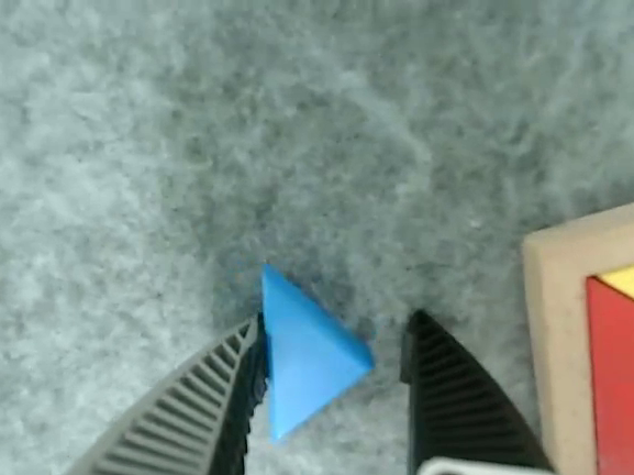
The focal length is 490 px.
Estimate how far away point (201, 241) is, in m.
0.110
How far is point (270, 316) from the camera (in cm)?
11.2
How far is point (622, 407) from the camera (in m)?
0.124
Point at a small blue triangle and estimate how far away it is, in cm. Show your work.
Position in the image: (303, 357)
Opposite edges: (268, 353), (368, 346)
Size in the image = √((368 - 268)² + (353 - 346)²) = 100 px
Physical size ≈ 2.4 cm
Depth = focal length · physical size / size in the image = 490 · 2.4 / 100 = 11.8 cm
